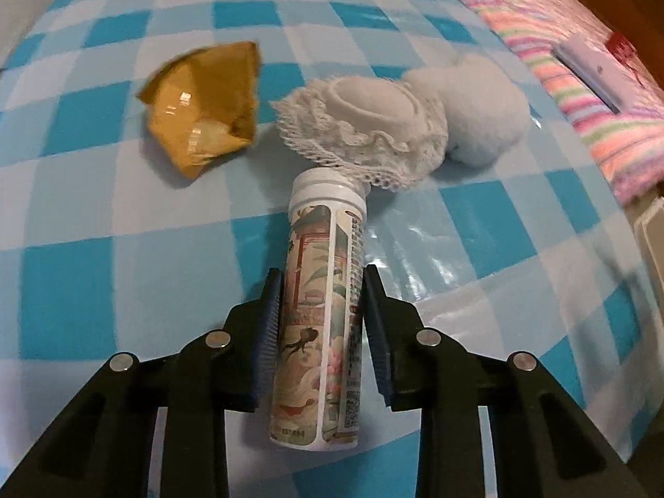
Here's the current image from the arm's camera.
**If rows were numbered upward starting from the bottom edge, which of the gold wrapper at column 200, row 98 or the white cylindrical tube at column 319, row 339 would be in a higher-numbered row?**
The gold wrapper

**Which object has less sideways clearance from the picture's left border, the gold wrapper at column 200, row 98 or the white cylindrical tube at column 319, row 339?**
The gold wrapper

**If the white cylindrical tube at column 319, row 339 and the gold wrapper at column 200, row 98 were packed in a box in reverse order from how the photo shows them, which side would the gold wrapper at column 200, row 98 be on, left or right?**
Right

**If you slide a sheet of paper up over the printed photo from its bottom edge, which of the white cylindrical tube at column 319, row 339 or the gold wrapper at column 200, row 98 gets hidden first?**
The white cylindrical tube

